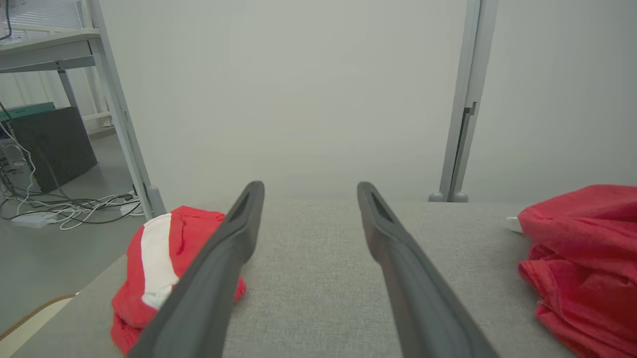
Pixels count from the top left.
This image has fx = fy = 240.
Q: Not the pixel distance, the real one: how far is the point at (417,294) from the point at (583,297)?
1: 4.8 inches
2: 19.8 inches
3: 2.4 inches
4: 9.7 inches
A: 4
Q: Depth comparison between the point at (417,294) and the point at (409,101): which is farther?
1: the point at (417,294)
2: the point at (409,101)
A: 2
Q: Answer this for the image: the point at (583,297) closer to the camera than the point at (244,54)?
1: No
2: Yes
A: 2
Q: Looking at this photo, is the point at (116,235) or the point at (255,64) farther from where the picture was taken?
1: the point at (255,64)
2: the point at (116,235)
A: 2
Q: What distance is the point at (521,92) from the camera at?
1: 39.1 inches
2: 23.0 inches
A: 2
